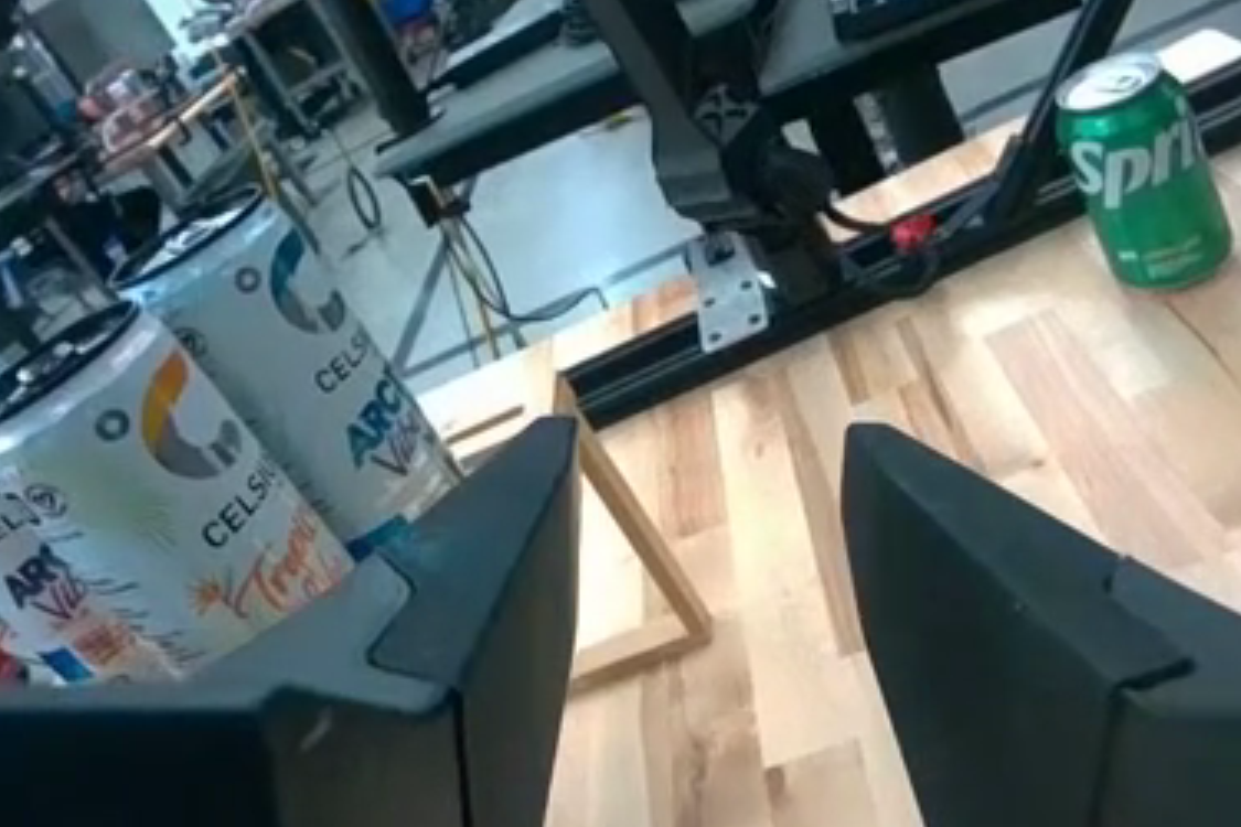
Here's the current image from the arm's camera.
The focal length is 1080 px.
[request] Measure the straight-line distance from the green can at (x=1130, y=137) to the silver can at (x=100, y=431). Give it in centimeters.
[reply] Roughly 50.3 centimeters.
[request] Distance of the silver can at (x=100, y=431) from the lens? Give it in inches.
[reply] The camera is 10.3 inches from the silver can at (x=100, y=431).
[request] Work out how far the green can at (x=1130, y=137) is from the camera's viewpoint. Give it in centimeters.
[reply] The camera is 55.5 centimeters from the green can at (x=1130, y=137).
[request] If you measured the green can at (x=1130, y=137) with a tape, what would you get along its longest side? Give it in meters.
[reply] I'd say 0.130 meters.
